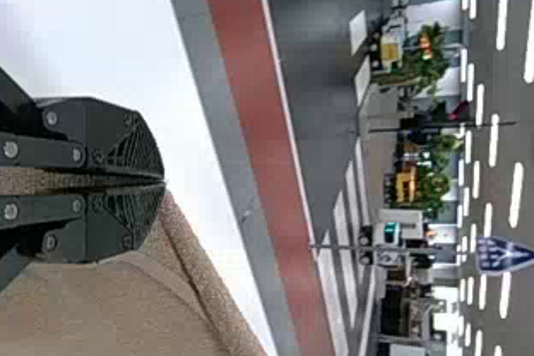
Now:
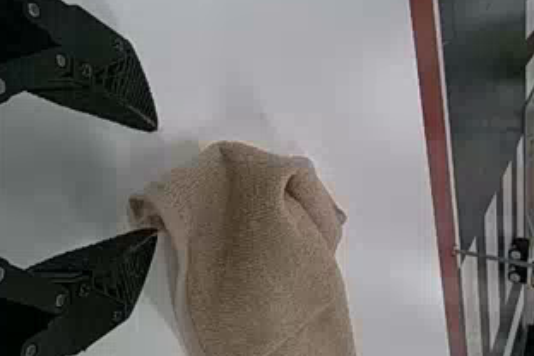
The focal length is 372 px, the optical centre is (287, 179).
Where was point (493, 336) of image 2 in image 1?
[353, 315]
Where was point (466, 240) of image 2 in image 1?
[319, 235]
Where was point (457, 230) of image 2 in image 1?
[311, 226]
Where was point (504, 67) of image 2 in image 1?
[336, 79]
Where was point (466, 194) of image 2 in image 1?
[315, 193]
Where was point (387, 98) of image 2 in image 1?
[171, 129]
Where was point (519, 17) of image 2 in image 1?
[345, 36]
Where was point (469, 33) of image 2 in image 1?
[303, 50]
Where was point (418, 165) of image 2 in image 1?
[214, 182]
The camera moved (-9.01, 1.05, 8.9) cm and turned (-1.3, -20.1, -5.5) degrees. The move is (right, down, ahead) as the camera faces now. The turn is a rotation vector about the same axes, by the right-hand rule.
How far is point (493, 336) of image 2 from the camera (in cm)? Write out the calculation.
Same point in image 1: (353, 315)
Lens distortion: small
Corrected for the turn = (353, 315) rotated by (1.3, 20.1, 5.5) degrees = (486, 336)
Parallax in x = 486 - 493 = -7 px, too small to triangulate
Depth by eye: about 519.9 cm
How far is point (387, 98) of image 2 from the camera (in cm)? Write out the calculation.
Same point in image 1: (171, 129)
Lens distortion: small
Corrected for the turn = (171, 129) rotated by (1.3, 20.1, 5.5) degrees = (310, 118)
Parallax in x = 310 - 387 = -77 px
Pixels from centre = 310 - 287 = 23 px
Depth = (focal length * move right - pixels from centre * move ahead) / parallax = (372 * (-9.01) - 23 * 8.9) / (-77) = (-3351.72 - 204.7) / (-77) = -3556.42 / (-77) = 46.2 cm
